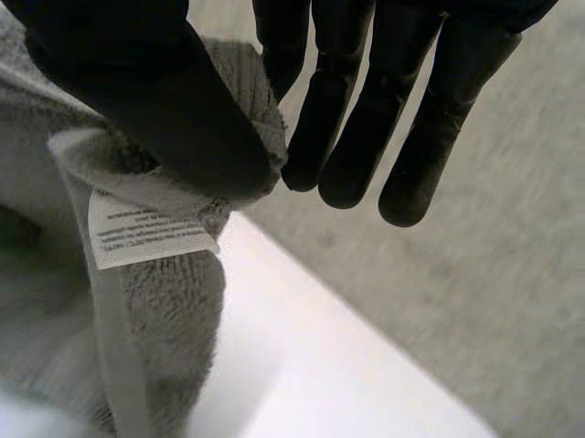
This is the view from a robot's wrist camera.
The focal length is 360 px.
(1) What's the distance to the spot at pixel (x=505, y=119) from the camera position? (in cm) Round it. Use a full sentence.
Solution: The picture puts the spot at pixel (x=505, y=119) at a depth of 56 cm.
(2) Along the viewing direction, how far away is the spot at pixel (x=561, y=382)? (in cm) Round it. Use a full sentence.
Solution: The spot at pixel (x=561, y=382) appears at a camera distance of 57 cm.
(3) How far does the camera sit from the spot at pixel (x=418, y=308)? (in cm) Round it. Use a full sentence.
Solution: Relative to the camera, the spot at pixel (x=418, y=308) sits at a depth of 63 cm.
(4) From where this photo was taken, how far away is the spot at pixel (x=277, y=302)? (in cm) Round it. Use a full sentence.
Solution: In this image, the depth of the spot at pixel (x=277, y=302) is roughly 56 cm.
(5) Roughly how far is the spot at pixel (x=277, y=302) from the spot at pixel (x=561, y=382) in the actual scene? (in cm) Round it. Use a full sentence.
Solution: The spot at pixel (x=561, y=382) lies at a distance from the spot at pixel (x=277, y=302) of about 47 cm.
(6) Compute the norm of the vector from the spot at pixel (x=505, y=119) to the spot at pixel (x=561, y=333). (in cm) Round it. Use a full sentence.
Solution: The actual distance between the spot at pixel (x=505, y=119) and the spot at pixel (x=561, y=333) is close to 35 cm.
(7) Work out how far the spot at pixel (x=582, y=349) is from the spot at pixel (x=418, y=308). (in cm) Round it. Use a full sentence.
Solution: The segment joining the spot at pixel (x=582, y=349) and the spot at pixel (x=418, y=308) has a length of 25 cm.
